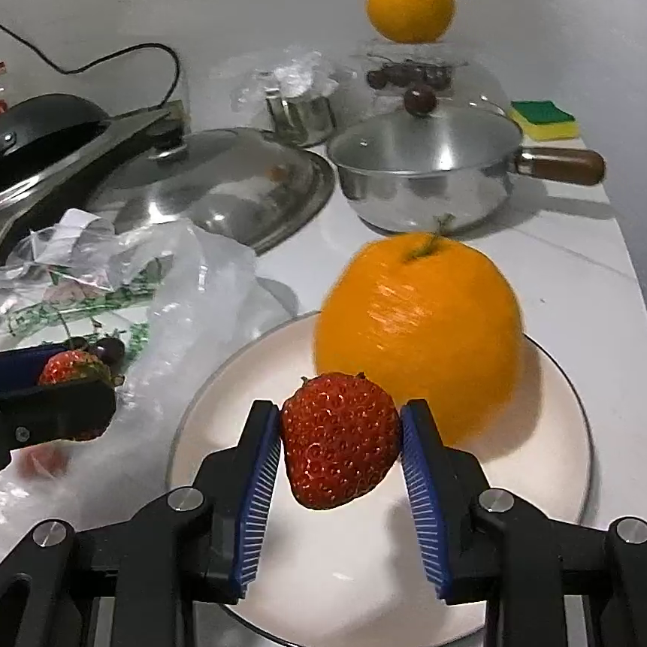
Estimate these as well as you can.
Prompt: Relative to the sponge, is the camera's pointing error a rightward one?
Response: no

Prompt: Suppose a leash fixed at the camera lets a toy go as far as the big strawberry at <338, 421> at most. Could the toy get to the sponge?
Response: no

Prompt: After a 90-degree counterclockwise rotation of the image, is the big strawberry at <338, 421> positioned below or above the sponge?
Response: below

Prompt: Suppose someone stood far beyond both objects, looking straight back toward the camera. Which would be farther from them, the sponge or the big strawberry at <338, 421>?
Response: the big strawberry

